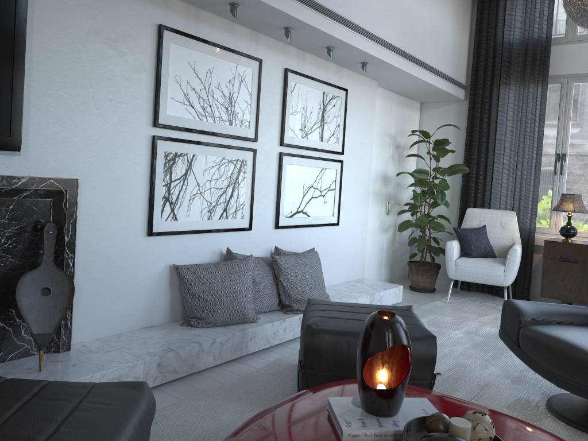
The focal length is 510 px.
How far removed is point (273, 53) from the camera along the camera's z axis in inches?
131

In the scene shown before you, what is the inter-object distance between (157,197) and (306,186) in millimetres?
1315

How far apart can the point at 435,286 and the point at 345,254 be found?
1.39 meters

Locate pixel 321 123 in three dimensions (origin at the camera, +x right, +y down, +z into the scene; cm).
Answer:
(20, -57, 379)

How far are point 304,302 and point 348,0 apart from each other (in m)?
1.96

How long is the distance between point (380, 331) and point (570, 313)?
161cm

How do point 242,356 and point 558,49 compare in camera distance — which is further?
point 558,49

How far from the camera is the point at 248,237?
10.7ft

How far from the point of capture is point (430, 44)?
436 cm

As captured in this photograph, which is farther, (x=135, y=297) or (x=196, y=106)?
(x=196, y=106)

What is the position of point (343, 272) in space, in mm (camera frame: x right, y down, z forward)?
(408, 601, 4227)

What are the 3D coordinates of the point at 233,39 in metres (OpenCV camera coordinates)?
(-0.36, -0.96, 3.03)

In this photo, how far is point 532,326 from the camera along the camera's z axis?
238cm

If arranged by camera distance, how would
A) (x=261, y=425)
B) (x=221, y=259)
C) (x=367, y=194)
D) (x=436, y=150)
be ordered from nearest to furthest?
(x=261, y=425) < (x=221, y=259) < (x=367, y=194) < (x=436, y=150)

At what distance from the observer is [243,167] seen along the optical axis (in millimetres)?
3156

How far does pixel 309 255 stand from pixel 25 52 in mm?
2076

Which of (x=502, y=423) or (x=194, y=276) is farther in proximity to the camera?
(x=194, y=276)

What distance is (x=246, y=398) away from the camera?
2241mm

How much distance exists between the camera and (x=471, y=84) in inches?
197

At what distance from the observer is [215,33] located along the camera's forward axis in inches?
115

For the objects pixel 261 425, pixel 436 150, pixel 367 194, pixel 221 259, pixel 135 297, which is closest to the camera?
pixel 261 425

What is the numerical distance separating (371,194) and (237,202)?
1.92m

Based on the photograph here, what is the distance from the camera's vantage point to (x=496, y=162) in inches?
191
